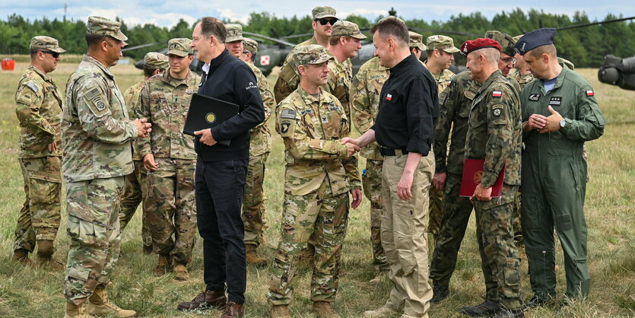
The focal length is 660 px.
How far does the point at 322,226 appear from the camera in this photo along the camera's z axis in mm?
5176

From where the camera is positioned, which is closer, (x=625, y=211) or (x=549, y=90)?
(x=549, y=90)

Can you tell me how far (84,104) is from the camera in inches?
190

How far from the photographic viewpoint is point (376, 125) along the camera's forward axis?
16.6ft

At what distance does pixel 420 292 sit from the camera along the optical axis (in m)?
5.00

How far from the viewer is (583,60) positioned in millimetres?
67312

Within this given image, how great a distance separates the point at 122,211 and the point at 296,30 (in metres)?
70.8

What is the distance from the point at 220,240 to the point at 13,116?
612 inches

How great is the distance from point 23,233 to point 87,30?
9.01 feet

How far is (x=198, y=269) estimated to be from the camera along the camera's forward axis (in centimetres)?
667

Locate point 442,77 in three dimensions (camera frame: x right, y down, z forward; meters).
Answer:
(1.36, -0.88, 7.18)

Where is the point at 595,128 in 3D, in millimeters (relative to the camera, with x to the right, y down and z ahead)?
(2109, -233, 5008)

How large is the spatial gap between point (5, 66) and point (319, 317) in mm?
44618

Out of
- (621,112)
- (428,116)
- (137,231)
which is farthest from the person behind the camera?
(621,112)

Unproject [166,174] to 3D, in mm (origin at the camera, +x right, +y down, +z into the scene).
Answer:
(-1471, 152, 6457)

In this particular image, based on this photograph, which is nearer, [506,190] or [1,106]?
[506,190]

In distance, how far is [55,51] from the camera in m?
6.82

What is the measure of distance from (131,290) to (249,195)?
158 cm

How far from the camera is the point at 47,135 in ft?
21.5

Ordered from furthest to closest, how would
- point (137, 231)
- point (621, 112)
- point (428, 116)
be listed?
point (621, 112) → point (137, 231) → point (428, 116)

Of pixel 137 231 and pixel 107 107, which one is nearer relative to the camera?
pixel 107 107

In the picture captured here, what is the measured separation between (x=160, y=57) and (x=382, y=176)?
331 centimetres

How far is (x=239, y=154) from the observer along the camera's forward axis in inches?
202
